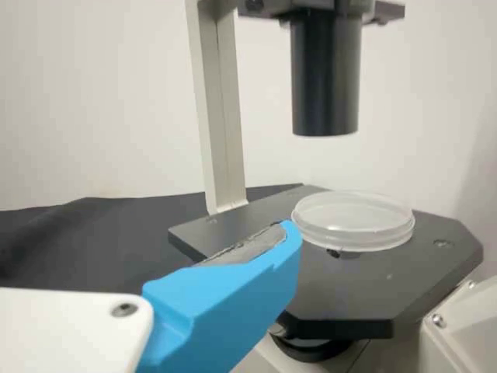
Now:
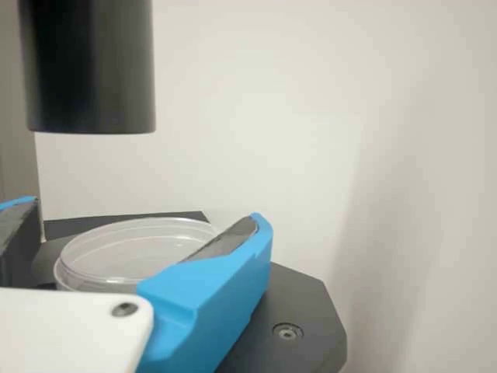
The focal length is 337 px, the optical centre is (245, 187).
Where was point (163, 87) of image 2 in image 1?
[280, 106]
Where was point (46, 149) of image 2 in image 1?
[185, 161]
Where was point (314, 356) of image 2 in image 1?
[465, 251]
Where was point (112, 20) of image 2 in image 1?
[351, 83]
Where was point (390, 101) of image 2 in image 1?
out of view
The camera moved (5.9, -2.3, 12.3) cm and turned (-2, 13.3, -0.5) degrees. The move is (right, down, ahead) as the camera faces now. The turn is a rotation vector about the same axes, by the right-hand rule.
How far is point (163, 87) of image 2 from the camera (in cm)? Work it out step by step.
Same point in image 1: (280, 106)
Lens distortion: small
With the camera's turn undone = (280, 106) rotated by (2, -13.3, 0.5) degrees = (202, 93)
Disparity in x = 202 - 163 = 39 px
Pixels from centre = 202 - 245 = -43 px
Depth = (focal length · move right - pixels from centre · move ahead) / disparity = (337 · 5.9 - (-43) · 12.3) / 39 = (1988.3 - (-528.9)) / 39 = 2517.2 / 39 = 64.5 cm
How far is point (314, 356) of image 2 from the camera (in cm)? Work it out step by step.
Same point in image 1: (465, 251)
Lens distortion: small
With the camera's turn undone = (465, 251) rotated by (2, -13.3, 0.5) degrees = (365, 234)
Disparity in y = 234 - 356 = -122 px
Pixels from centre = 234 - 187 = 47 px
Depth = (focal length · move down - pixels from centre · move ahead) / disparity = (337 · (-2.3) - 47 · 12.3) / (-122) = (-775.1 - 578.1) / (-122) = -1353.2 / (-122) = 11.1 cm
